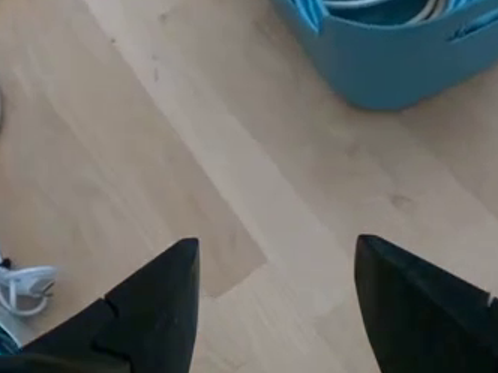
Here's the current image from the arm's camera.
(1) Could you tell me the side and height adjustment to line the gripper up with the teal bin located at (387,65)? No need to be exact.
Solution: 9 cm to the right, then 1 cm up
